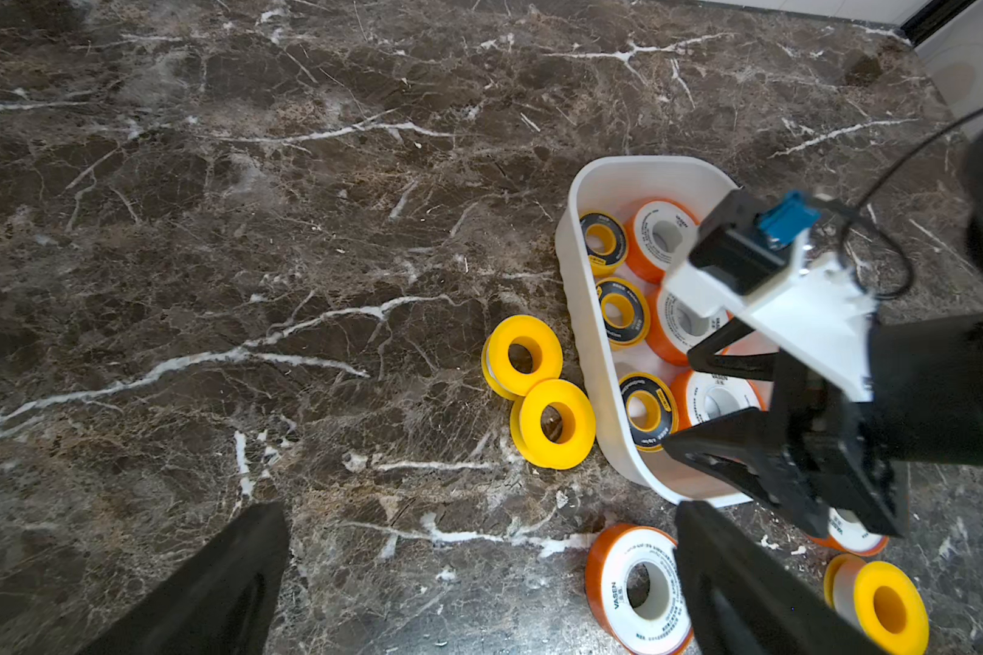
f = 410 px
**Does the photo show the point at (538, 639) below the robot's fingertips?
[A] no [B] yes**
B

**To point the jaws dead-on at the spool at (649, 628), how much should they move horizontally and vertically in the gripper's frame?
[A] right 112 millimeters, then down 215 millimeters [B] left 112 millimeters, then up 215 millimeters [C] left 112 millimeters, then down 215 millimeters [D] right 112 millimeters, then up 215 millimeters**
A

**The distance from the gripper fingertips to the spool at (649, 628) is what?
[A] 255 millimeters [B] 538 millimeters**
A

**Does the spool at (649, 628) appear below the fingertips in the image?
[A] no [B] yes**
B

